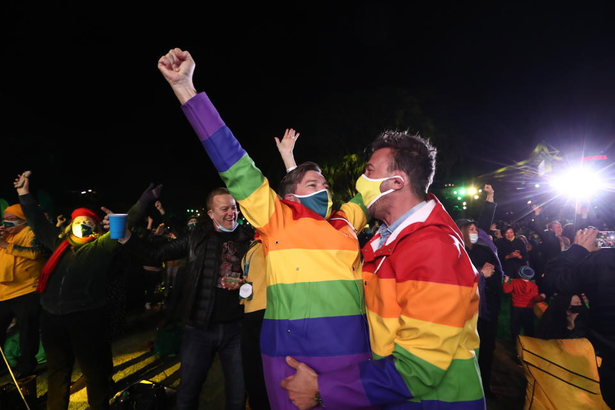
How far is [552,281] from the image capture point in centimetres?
317

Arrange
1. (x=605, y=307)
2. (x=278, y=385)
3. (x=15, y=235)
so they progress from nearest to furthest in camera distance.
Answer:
(x=278, y=385) < (x=605, y=307) < (x=15, y=235)

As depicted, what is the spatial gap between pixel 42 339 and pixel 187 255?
6.12 feet

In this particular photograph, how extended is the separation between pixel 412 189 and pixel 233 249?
7.52ft

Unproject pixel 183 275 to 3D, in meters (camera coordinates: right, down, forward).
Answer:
(-1.42, 0.81, 3.19)

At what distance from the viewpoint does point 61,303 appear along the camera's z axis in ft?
10.3

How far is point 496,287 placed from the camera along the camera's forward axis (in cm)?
412

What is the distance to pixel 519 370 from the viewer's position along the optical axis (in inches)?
187

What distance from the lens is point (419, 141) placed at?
5.93ft

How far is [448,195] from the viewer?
1648 centimetres

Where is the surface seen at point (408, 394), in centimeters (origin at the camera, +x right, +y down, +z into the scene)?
(43, 81, 119)

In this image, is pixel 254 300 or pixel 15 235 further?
pixel 15 235

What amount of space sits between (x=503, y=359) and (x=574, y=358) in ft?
10.6

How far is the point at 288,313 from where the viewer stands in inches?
60.4

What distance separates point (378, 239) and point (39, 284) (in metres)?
4.02

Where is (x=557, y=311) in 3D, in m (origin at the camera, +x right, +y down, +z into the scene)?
(4.01, 1.71, 4.46)

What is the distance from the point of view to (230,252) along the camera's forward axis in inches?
129

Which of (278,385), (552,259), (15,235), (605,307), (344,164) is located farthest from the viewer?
(344,164)

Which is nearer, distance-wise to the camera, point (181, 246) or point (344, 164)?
point (181, 246)

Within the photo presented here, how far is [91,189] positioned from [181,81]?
15.9m

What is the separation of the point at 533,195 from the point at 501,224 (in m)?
12.1

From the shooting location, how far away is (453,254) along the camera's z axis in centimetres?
127

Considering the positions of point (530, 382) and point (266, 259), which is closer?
point (266, 259)
